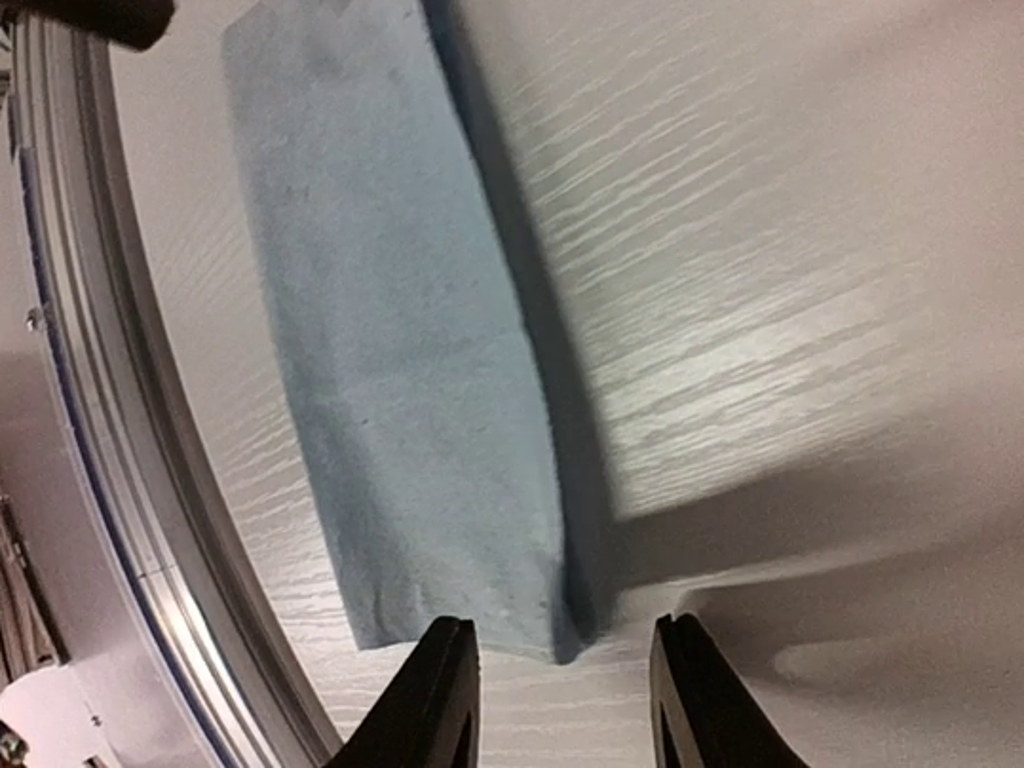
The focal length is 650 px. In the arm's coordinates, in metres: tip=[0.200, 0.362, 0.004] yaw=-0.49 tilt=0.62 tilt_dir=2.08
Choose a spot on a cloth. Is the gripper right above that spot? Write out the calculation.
Cloth: at (386, 331)
Spot straight below the gripper: (599, 615)
Error right in the picture: about -0.045 m
Error up in the picture: about 0.045 m
Picture right, in the arm's axes = (cos(yaw), sin(yaw)) = (cos(-0.49), sin(-0.49)) = (0.882, -0.471)
Picture up, in the arm's axes = (-sin(yaw), cos(yaw)) = (0.471, 0.882)
Move = error right * picture right + error up * picture up = -0.045 * (0.882, -0.471) + 0.045 * (0.471, 0.882) = (-0.018, 0.061) m
Goal = tip + move = (0.200, 0.362) + (-0.018, 0.061) = (0.182, 0.423) m
Length of the move = sqrt((-0.018)^2 + 0.061^2) = 0.064 m
Lined up (within 0.02 m)? 0.064 >= 0.02, so no
